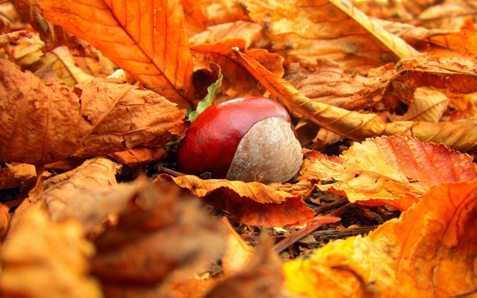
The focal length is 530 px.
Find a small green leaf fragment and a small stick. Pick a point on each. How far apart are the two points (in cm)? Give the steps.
Small green leaf fragment: at (207, 98), depth ~ 17.3 cm
Small stick: at (309, 229), depth ~ 13.1 cm
Difference across the image ~ 4.6 cm
Depth difference = 17.3 - 13.1 = 4.2 cm
Total distance = sqrt(difference across the image**2 + depth difference**2) = sqrt(4.6**2 + 4.2**2) = 6.2 cm
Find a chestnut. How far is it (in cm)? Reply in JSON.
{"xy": [242, 142], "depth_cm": 14.8}
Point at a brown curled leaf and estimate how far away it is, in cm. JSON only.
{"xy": [249, 201], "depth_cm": 13.4}
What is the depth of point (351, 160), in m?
0.15
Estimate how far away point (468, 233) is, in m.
0.12
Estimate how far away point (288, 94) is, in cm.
17.0
